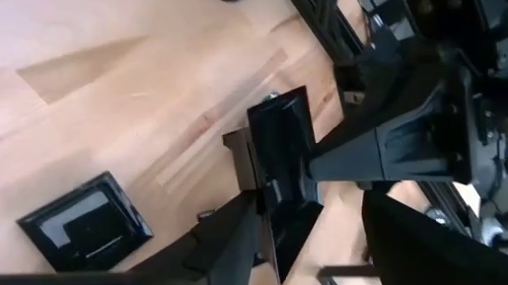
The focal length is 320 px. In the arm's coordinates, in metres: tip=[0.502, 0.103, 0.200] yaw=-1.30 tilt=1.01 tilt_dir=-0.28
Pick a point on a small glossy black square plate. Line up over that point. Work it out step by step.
Small glossy black square plate: at (88, 229)
Going straight down, the gripper lands at: (274, 213)
Offset right in the picture ≈ -0.038 m
Offset up in the picture ≈ 0.014 m (measured parallel to the ground, though from here the point appears below the landing spot)
Picture right, in the arm's axes = (cos(yaw), sin(yaw)) = (cos(-1.30), sin(-1.30)) = (0.267, -0.964)
Picture up, in the arm's axes = (-sin(yaw), cos(yaw)) = (0.964, 0.267)
Move = offset right × picture right + offset up × picture up = -0.038 × (0.267, -0.964) + 0.014 × (0.964, 0.267) = (0.003, 0.040) m
Goal = tip + move = (0.502, 0.103) + (0.003, 0.040) = (0.505, 0.143) m
Length of the move = √(0.003² + 0.040²) = 0.040 m
Lined up to begin with (within 0.02 m)? 0.040 ≥ 0.02, so no
